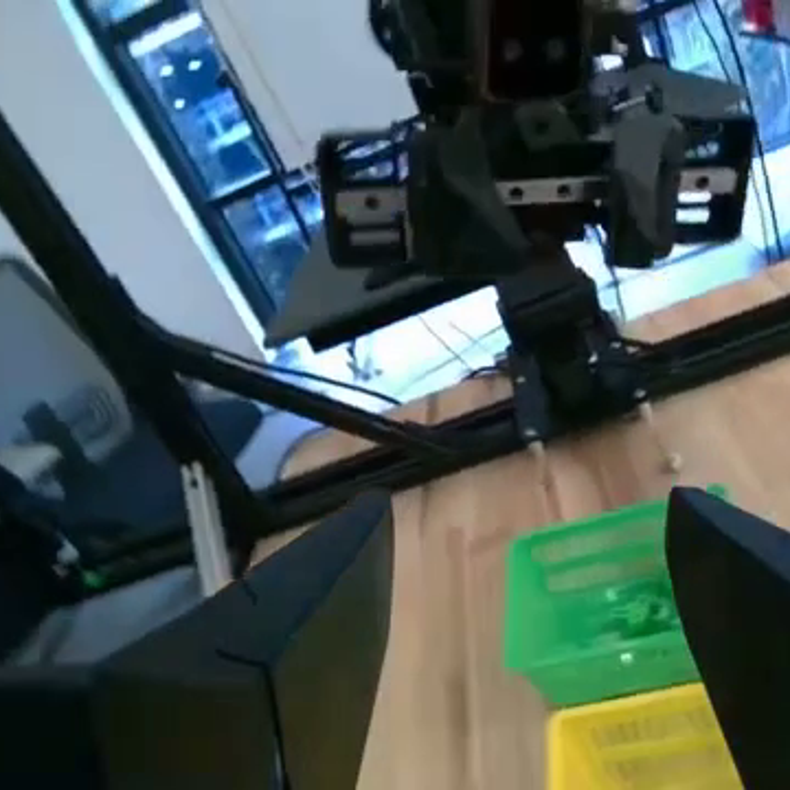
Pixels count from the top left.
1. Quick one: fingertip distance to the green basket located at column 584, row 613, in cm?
40.6
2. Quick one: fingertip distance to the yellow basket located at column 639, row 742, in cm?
31.2
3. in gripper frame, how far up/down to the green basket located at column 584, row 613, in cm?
down: 25.6
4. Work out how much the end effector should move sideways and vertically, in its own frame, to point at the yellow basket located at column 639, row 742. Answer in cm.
right: 7.4; down: 24.1
